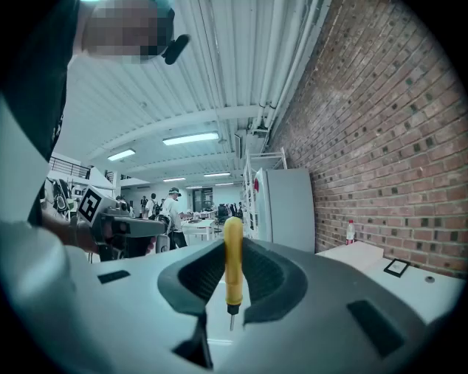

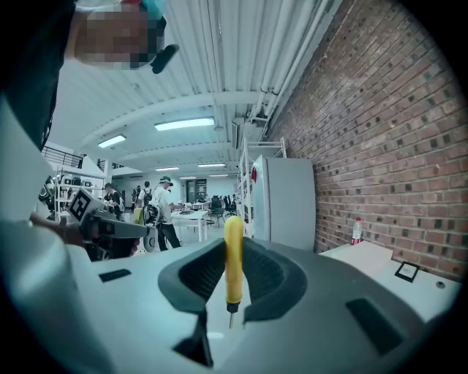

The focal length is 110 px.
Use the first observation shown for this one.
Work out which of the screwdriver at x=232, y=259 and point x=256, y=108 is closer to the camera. The screwdriver at x=232, y=259.
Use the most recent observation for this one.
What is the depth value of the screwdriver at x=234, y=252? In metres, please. Approximately 0.10 metres.
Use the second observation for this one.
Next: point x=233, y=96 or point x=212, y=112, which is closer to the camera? Point x=233, y=96.
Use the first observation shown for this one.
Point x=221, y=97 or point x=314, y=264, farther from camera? Point x=221, y=97.
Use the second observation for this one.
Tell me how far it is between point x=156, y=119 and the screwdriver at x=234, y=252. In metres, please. Approximately 3.03 metres.
